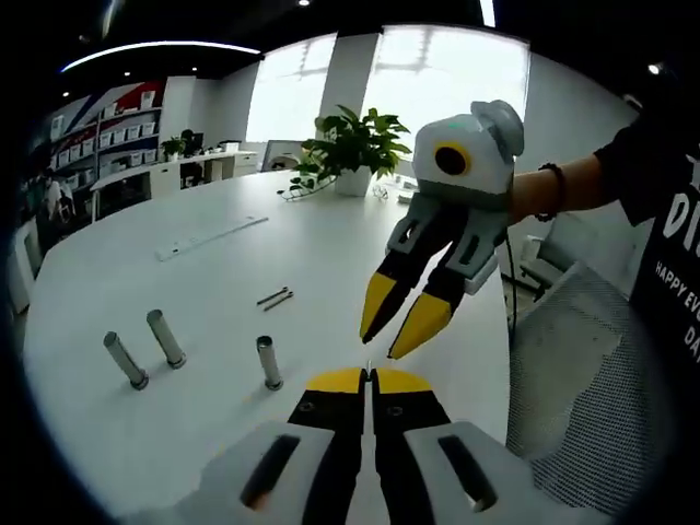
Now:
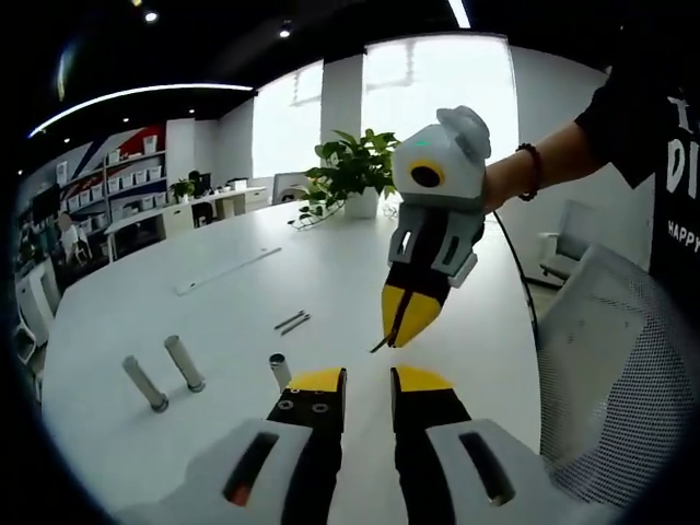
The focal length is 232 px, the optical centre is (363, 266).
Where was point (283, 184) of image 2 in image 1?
[276, 151]
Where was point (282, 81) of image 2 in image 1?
[291, 48]
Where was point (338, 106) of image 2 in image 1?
[344, 81]
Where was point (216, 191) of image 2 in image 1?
[206, 152]
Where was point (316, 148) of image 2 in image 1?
[316, 120]
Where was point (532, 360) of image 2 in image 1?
[505, 364]
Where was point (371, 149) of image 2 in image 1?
[372, 128]
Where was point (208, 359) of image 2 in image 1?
[188, 332]
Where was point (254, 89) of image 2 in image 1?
[261, 53]
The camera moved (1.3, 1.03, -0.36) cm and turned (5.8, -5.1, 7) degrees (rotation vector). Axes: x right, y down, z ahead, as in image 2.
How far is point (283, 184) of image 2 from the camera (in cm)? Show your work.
Same point in image 1: (276, 151)
Lens distortion: too large to triangulate
Depth by eye ≈ 200.8 cm
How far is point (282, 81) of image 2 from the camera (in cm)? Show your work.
Same point in image 1: (291, 48)
Lens distortion: too large to triangulate
Depth by eye ≈ 284.9 cm
